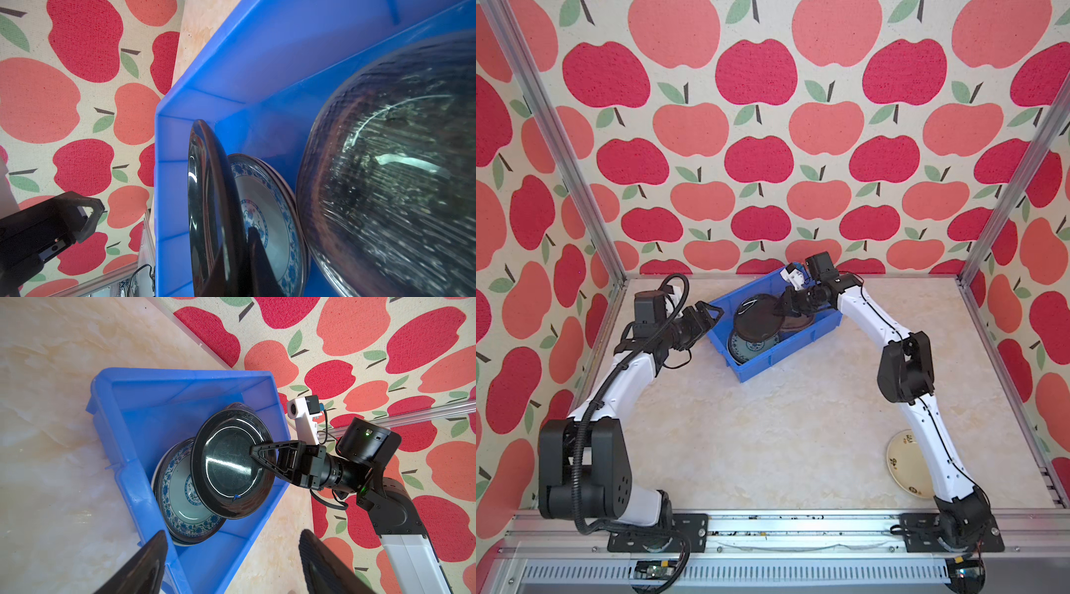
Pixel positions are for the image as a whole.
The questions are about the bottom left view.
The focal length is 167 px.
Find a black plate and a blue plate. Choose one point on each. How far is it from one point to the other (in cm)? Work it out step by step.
Black plate: at (232, 464), depth ≈ 25.8 cm
Blue plate: at (181, 502), depth ≈ 24.9 cm
Gap in the image plane ≈ 9.3 cm
Depth gap = 25.8 - 24.9 = 0.9 cm
Straight-line distance = √(gap in the image plane² + depth gap²) = √(9.3² + 0.9²) = 9.3 cm
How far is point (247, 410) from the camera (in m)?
0.264
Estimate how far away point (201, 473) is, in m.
0.220
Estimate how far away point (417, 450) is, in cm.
63.9
